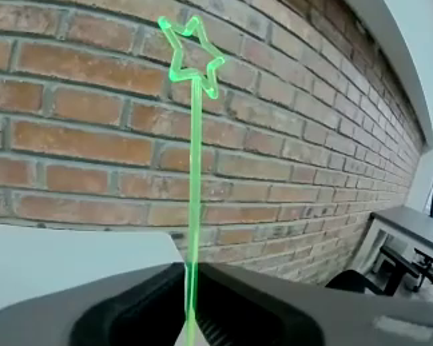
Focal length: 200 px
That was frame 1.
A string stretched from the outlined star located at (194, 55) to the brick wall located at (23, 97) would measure 28.2 centimeters.
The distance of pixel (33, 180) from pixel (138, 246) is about 20.7 centimeters.
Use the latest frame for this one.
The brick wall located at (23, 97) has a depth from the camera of 20.0 centimeters.
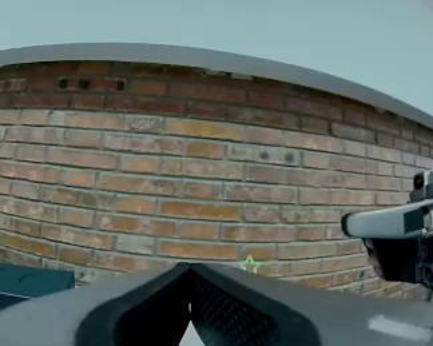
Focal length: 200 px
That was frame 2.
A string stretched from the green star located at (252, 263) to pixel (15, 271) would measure 67.3 centimeters.
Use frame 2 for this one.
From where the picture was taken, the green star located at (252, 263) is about 58.9 centimeters away.
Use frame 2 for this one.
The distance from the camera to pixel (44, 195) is 47.0 centimeters.
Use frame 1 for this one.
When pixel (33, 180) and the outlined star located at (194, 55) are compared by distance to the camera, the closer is pixel (33, 180).
